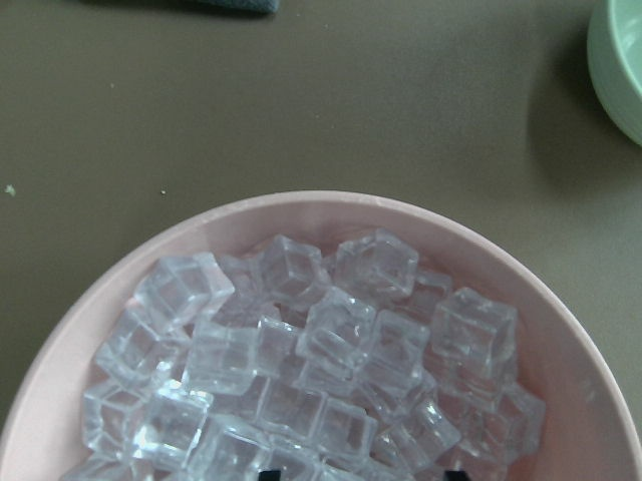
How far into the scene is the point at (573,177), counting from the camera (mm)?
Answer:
Roughly 248 millimetres
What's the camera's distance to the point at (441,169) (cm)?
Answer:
Roughly 25.0 centimetres
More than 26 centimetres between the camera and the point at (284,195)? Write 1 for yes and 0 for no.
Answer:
0
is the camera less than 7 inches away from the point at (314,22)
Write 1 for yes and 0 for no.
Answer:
0
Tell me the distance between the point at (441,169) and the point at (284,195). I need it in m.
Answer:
Roughly 0.126 metres
